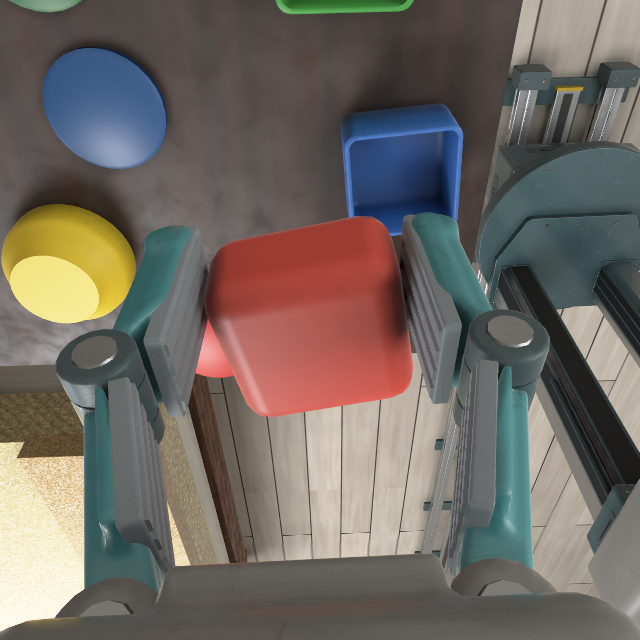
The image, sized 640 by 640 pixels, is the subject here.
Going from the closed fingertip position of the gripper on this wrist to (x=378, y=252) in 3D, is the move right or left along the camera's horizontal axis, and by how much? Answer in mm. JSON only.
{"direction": "right", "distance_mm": 18}

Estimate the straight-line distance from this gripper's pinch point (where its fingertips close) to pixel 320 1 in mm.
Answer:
304

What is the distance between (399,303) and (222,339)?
45 millimetres

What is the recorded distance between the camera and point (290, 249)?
0.134m

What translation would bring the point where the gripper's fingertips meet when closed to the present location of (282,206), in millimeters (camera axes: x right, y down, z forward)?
(-31, -97, 361)

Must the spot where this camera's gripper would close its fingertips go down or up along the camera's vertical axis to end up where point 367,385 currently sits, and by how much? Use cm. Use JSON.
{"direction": "down", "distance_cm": 2.6}

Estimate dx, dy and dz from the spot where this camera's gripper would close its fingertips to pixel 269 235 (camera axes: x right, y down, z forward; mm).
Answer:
(-9, -14, 6)

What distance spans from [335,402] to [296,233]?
0.158 ft

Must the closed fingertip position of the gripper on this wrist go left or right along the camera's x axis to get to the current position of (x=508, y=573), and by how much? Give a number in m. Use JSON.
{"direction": "right", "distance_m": 0.028}

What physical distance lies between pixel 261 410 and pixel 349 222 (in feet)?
0.190

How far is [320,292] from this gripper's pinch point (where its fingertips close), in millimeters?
11

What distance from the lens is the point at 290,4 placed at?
1.160 ft

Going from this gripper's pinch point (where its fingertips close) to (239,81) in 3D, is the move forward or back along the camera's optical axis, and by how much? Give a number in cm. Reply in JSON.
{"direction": "forward", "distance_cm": 29.0}

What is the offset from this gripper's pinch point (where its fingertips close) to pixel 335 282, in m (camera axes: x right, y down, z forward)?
(0.008, 0.000, -0.011)

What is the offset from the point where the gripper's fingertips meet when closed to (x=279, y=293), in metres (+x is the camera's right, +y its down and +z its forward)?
(-0.006, 0.002, -0.010)

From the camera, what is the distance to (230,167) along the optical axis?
47.1 centimetres

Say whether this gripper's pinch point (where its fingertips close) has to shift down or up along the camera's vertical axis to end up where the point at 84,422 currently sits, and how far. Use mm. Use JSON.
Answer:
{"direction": "down", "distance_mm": 28}

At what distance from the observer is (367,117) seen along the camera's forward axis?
42.7cm

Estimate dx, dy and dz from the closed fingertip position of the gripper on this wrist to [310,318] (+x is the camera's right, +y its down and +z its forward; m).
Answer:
(0.002, 0.008, -0.007)

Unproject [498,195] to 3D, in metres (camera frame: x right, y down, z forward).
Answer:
(0.398, -0.278, 1.196)
